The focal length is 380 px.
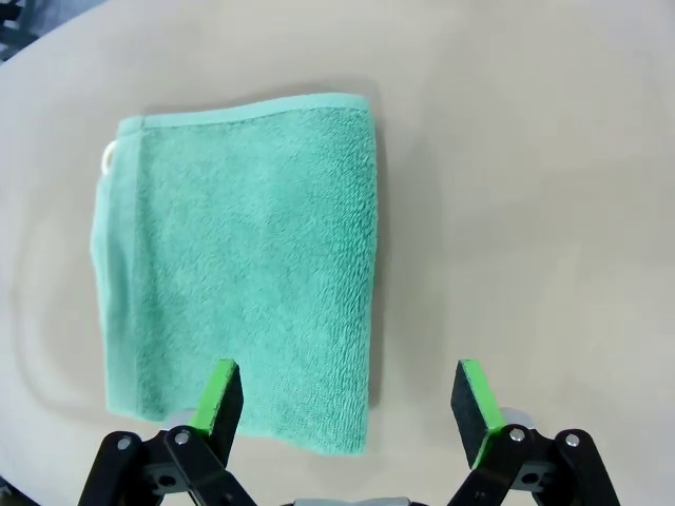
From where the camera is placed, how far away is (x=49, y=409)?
0.307 metres

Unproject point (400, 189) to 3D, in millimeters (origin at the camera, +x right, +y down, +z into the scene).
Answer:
(32, -38, 193)

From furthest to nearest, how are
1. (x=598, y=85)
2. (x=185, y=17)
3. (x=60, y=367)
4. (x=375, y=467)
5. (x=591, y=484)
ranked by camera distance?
(x=60, y=367)
(x=375, y=467)
(x=185, y=17)
(x=598, y=85)
(x=591, y=484)

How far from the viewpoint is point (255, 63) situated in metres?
0.194

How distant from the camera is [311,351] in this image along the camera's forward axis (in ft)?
0.650

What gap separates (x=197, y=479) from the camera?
77mm

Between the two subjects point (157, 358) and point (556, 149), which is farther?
point (157, 358)

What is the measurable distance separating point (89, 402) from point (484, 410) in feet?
1.117

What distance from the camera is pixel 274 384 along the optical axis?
0.208m

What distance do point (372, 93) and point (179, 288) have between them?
0.517 ft

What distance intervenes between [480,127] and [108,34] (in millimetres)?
261

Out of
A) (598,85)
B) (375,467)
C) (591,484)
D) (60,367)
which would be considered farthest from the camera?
(60,367)

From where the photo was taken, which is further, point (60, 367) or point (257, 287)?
point (60, 367)

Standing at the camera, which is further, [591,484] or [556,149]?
[556,149]

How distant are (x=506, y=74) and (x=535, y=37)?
1.20 inches

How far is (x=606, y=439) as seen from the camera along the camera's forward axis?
0.196 meters

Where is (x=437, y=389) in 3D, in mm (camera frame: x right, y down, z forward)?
(58, 75, 212)

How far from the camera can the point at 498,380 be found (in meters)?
0.204

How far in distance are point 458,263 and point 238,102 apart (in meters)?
0.150

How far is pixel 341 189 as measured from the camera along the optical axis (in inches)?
7.16

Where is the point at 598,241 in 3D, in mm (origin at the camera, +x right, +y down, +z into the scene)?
(142, -11, 176)

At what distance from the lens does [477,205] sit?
0.613ft

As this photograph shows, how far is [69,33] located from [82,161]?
11.8cm
